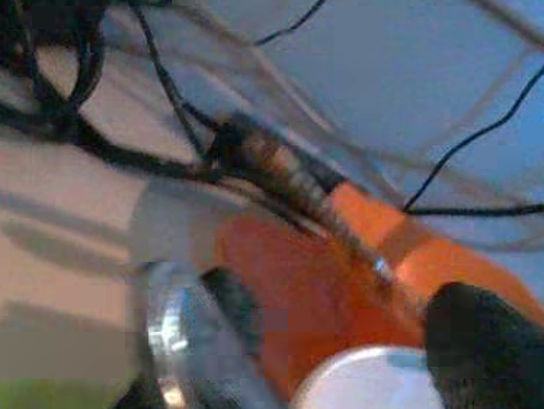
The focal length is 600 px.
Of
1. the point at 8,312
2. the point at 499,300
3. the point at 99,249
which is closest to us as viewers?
the point at 499,300

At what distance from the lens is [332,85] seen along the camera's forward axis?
467 millimetres

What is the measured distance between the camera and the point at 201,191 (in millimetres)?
378

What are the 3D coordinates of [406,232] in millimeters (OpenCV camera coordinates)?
(82, 18, 361)

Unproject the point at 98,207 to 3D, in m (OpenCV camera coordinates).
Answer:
(-0.090, 0.003, 0.307)

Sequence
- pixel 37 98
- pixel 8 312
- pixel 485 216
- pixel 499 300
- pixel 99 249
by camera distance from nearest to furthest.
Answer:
pixel 499 300
pixel 8 312
pixel 99 249
pixel 37 98
pixel 485 216

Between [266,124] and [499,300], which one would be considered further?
[266,124]

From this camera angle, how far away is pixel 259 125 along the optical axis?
47.0cm

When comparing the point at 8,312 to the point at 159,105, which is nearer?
the point at 8,312

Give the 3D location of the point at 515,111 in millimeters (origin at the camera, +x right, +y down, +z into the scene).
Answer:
(179, -68, 436)

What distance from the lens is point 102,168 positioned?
341mm

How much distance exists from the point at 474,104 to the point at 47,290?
0.34m

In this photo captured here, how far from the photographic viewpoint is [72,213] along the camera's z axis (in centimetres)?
29.0

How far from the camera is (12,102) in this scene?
1.066 feet

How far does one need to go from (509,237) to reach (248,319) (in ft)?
1.37

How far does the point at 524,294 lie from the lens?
0.36m

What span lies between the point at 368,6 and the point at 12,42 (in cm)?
24.7

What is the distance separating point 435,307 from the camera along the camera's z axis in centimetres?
9.8

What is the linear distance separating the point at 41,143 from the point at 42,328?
0.14 metres

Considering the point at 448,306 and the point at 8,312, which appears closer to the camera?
the point at 448,306

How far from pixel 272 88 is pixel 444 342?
0.40 meters

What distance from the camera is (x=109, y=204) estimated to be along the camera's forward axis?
315mm
